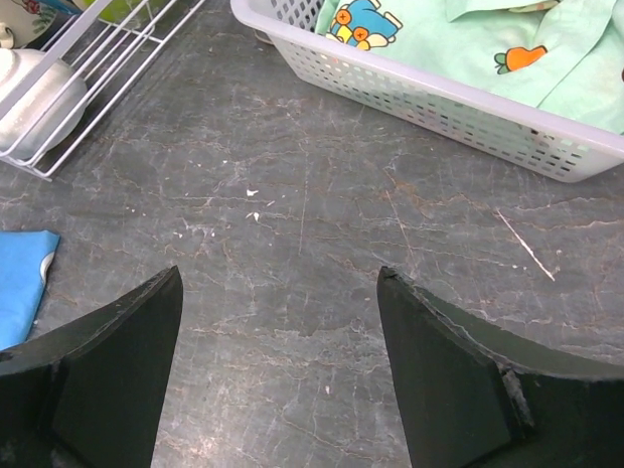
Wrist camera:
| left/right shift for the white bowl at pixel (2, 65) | Left 10.3 inches |
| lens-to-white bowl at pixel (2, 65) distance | 15.9 inches |
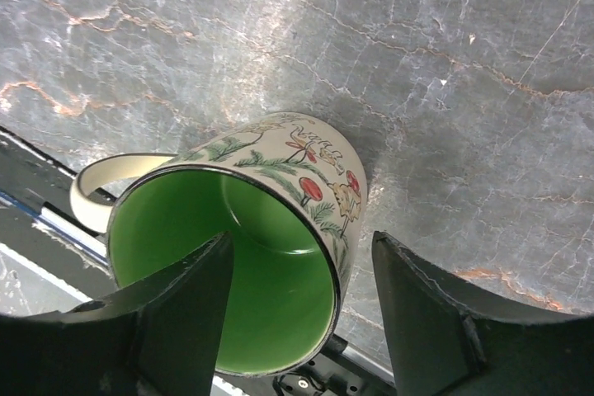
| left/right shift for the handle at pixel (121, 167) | Left 4.0 inches |
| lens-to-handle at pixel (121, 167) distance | 7.9 inches |
